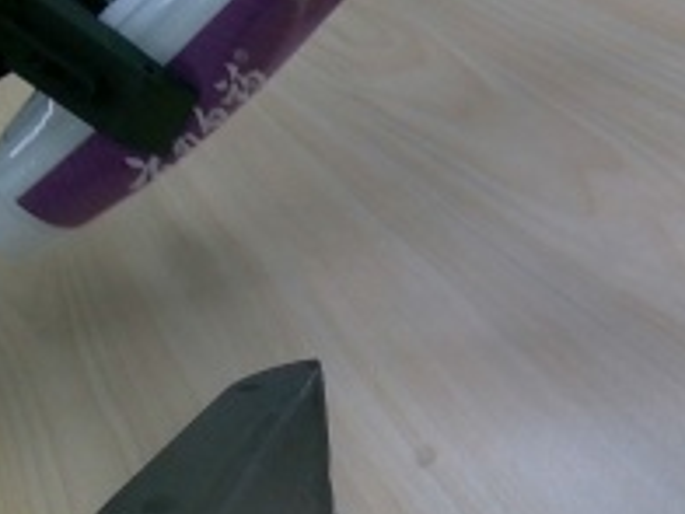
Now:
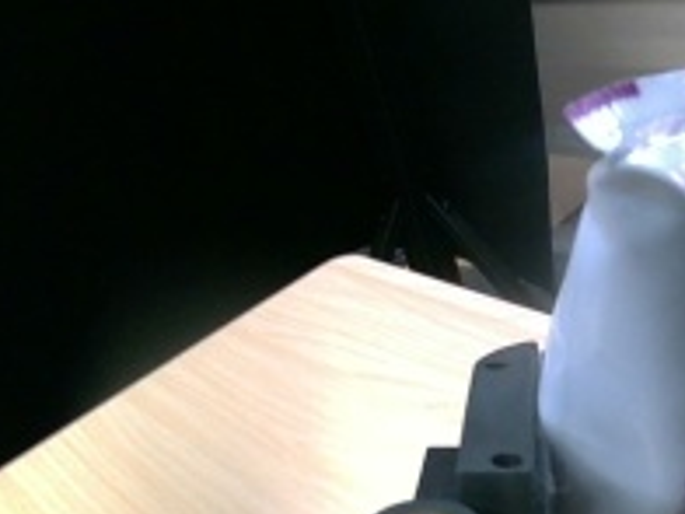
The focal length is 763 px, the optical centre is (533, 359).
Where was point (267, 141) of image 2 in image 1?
out of view
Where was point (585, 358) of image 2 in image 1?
moved
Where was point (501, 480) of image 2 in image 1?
on the gripper
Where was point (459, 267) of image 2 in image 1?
out of view
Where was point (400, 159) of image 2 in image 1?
out of view
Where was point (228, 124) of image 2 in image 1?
out of view
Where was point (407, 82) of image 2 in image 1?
out of view
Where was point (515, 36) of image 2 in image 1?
out of view
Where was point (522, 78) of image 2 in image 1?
out of view
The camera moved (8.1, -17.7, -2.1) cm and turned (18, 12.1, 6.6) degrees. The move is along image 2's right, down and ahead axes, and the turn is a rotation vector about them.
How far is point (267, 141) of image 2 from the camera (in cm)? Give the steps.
In image 1: out of view, so can't triangulate
Estimated depth ≈ 136.5 cm
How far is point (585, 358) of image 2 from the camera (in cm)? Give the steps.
In image 1: it moved, so can't triangulate
Estimated depth ≈ 7.8 cm
